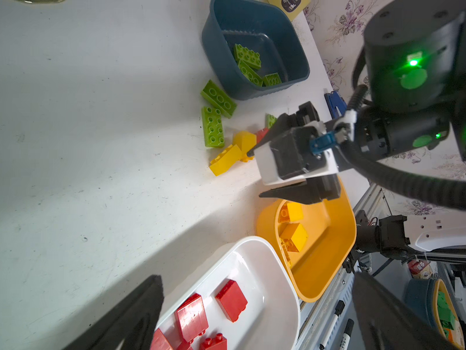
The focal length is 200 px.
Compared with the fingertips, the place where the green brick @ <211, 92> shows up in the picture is higher.
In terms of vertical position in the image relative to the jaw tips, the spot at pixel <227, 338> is further down.
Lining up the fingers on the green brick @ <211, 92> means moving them 3.1 inches to the left and 2.0 inches up.
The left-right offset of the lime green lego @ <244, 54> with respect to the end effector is 1.0 inches to the left.
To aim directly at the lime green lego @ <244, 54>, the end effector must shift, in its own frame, up.
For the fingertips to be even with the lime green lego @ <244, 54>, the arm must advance 16.2 inches.
